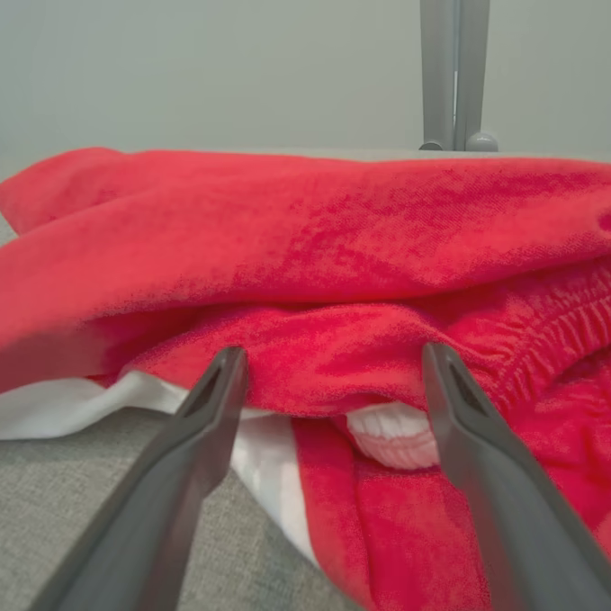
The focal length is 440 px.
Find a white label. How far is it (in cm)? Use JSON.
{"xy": [395, 435], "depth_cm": 11.5}
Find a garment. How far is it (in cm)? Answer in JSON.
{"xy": [373, 269], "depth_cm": 11.8}
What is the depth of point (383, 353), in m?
0.113
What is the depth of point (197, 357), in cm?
12.5
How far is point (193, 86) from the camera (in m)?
0.623
